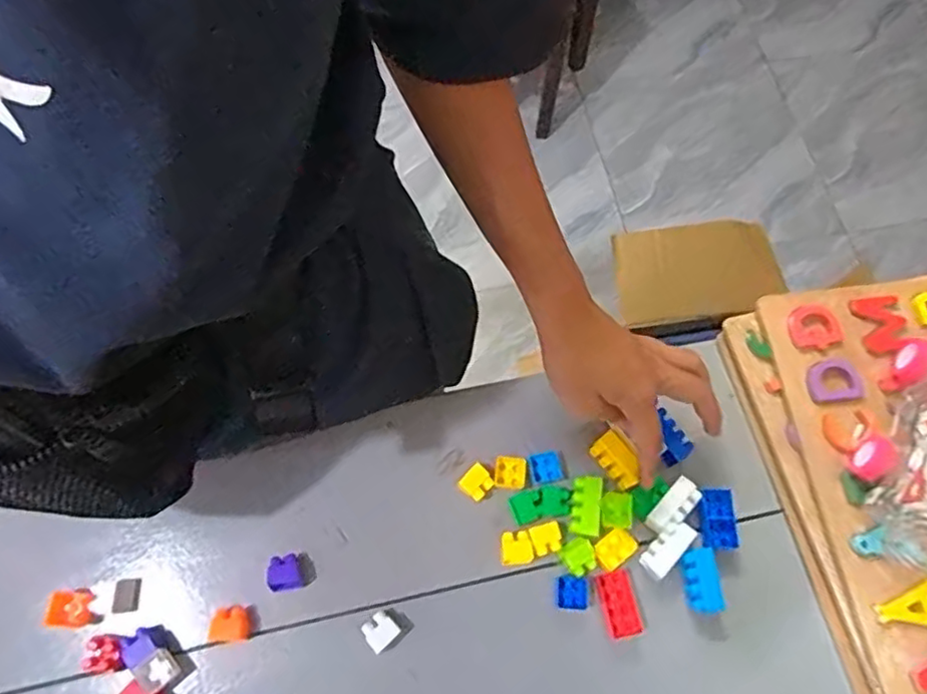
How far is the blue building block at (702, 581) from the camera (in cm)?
43.3
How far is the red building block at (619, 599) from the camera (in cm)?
42.7
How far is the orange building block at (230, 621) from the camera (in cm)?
40.6
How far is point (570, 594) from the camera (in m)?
0.421
